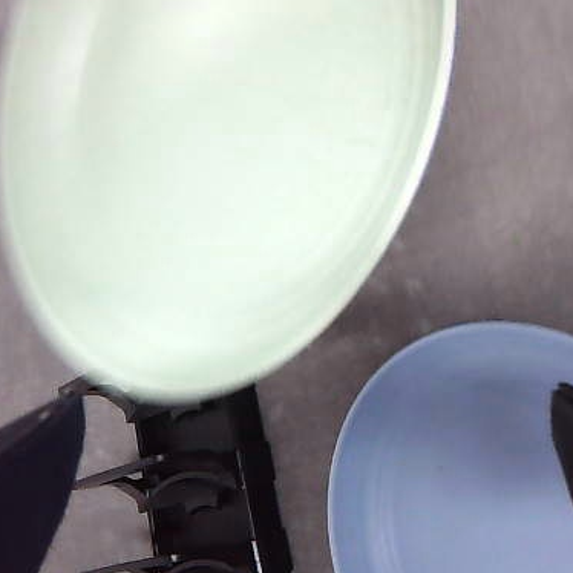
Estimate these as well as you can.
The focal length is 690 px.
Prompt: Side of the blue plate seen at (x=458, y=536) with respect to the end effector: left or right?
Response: That's right.

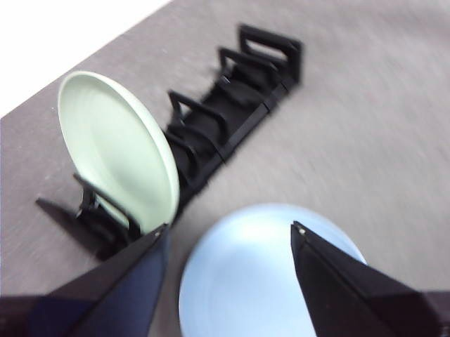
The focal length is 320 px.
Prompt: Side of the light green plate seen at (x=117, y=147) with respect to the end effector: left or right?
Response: That's left.

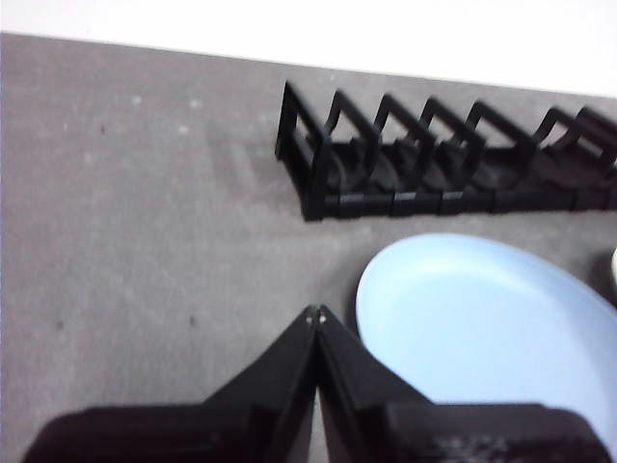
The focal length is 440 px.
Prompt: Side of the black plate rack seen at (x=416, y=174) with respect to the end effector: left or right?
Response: That's right.

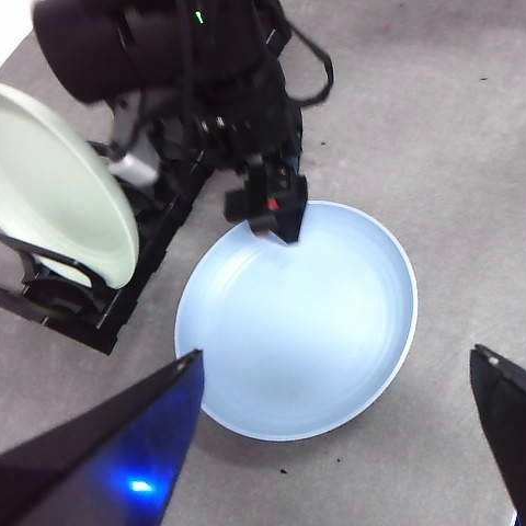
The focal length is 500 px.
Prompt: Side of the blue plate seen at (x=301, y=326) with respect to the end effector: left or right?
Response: That's left.

